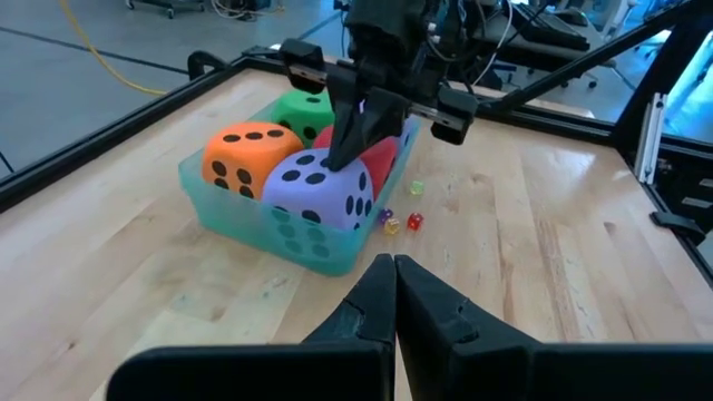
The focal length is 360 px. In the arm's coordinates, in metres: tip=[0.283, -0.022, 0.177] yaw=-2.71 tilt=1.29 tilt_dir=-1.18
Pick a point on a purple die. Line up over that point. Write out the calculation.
Purple die: at (323, 191)
Where the gripper would land: below the picture
Error right in the picture ≈ -0.027 m
Error up in the picture ≈ 0.174 m
Picture right, in the arm's axes = (cos(yaw), sin(yaw)) = (cos(-2.71), sin(-2.71)) = (-0.908, -0.418)
Picture up, in the arm's axes = (-sin(yaw), cos(yaw)) = (0.418, -0.908)
Move = error right × picture right + error up × picture up = -0.027 × (-0.908, -0.418) + 0.174 × (0.418, -0.908) = (0.097, -0.147) m
Goal = tip + move = (0.283, -0.022) + (0.097, -0.147) = (0.380, -0.169) m
Distance to move = √(0.097² + (-0.147)²) = 0.176 m
Lined up to begin with (within 0.02 m)? 0.176 ≥ 0.02, so no
